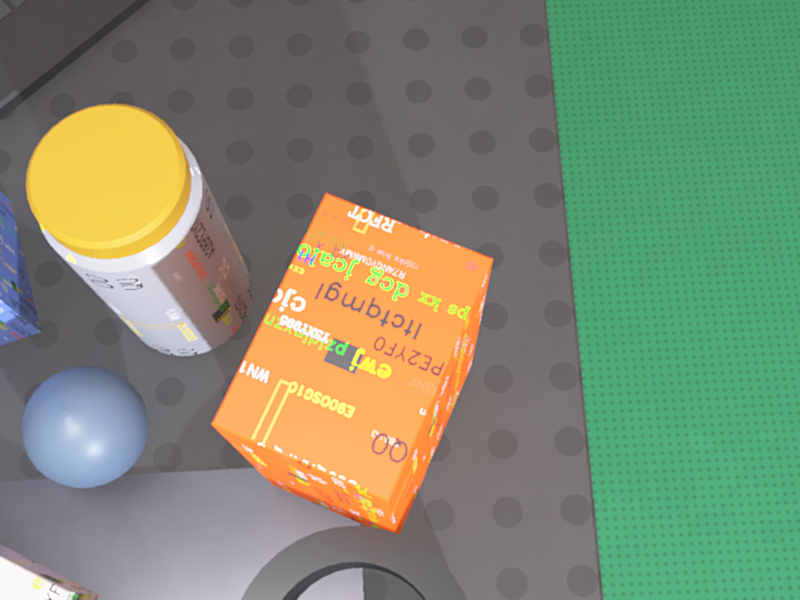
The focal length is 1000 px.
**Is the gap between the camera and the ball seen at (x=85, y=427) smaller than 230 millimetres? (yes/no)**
no

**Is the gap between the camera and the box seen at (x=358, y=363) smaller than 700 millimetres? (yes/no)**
yes

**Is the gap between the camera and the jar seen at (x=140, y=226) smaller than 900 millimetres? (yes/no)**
yes

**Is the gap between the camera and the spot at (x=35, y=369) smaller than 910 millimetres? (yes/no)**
yes

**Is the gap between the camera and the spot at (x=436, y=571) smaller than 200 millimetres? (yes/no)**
no

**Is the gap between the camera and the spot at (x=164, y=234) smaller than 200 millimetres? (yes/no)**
no

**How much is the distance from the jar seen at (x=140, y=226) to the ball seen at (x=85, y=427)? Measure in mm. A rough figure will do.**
118

